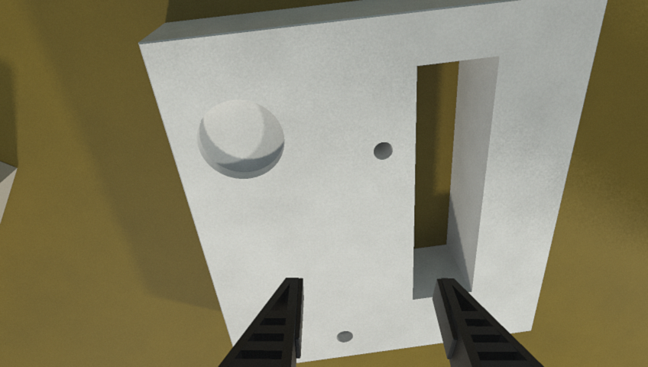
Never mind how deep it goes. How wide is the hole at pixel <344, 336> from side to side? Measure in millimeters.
8
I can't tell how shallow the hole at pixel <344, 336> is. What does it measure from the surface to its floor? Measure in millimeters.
5
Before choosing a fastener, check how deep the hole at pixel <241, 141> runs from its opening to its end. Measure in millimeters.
5
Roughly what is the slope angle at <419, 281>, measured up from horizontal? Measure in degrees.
90
